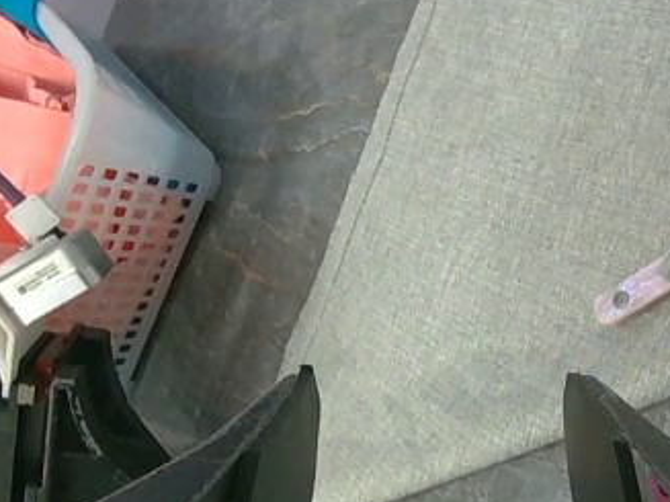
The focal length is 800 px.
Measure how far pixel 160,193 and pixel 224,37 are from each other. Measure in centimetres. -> That's roughly 12.6 cm.
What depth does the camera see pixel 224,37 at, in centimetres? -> Depth: 54.3 cm.
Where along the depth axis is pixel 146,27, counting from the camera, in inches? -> About 25.3 in.
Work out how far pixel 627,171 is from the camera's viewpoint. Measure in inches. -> I'd say 11.1 in.
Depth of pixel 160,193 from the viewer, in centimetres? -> I'd estimate 48.0 cm.
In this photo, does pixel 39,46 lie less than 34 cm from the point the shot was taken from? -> No
